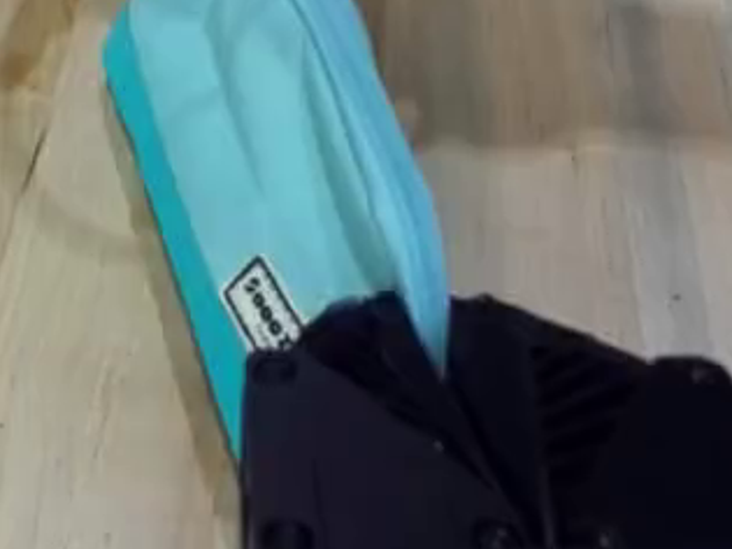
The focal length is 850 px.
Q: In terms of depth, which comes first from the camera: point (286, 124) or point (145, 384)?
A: Point (286, 124)
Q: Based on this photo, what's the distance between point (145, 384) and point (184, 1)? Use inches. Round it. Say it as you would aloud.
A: Five inches
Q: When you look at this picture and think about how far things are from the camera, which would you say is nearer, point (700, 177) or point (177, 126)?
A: Point (177, 126)
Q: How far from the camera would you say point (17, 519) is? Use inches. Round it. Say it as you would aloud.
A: Ten inches
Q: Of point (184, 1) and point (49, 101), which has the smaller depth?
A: Point (184, 1)
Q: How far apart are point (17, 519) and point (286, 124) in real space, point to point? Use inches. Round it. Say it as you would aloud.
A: Six inches
